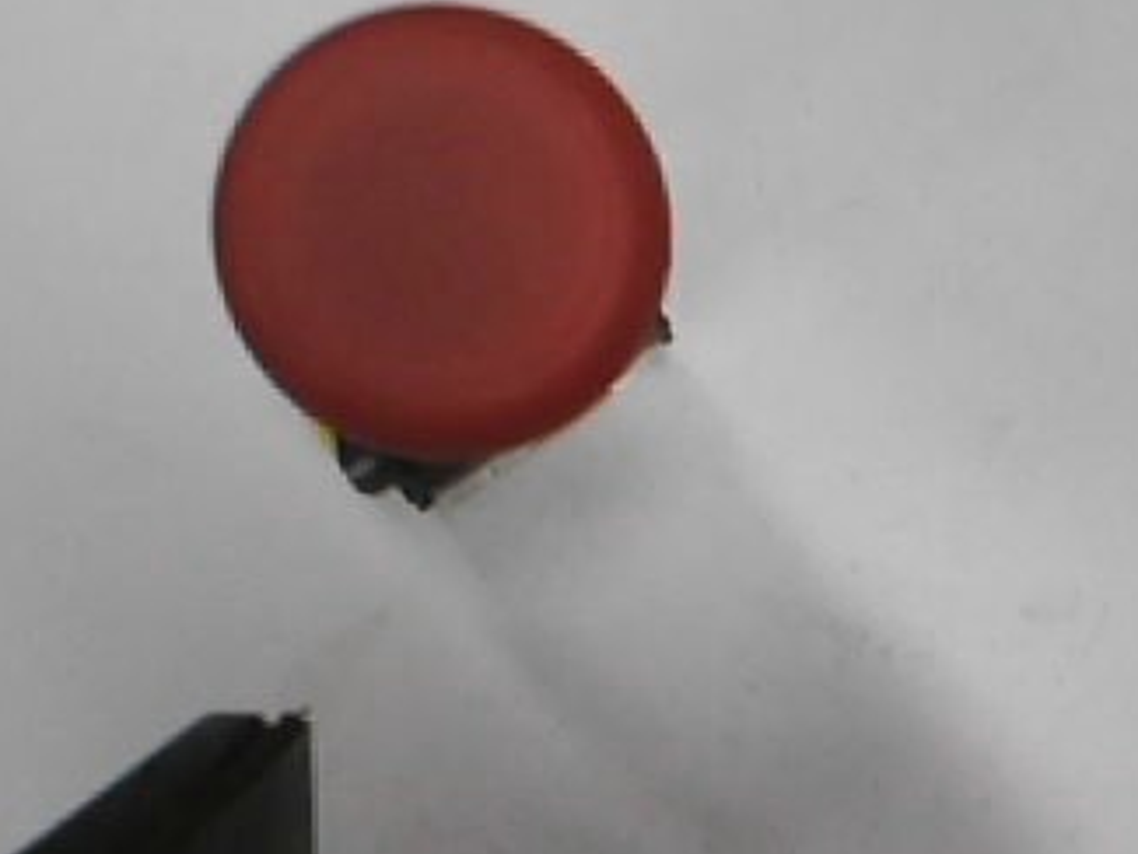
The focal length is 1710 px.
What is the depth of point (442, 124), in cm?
14.5
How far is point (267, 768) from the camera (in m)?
0.107
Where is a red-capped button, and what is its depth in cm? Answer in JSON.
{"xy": [442, 222], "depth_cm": 14.5}
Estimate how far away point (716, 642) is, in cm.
21.9
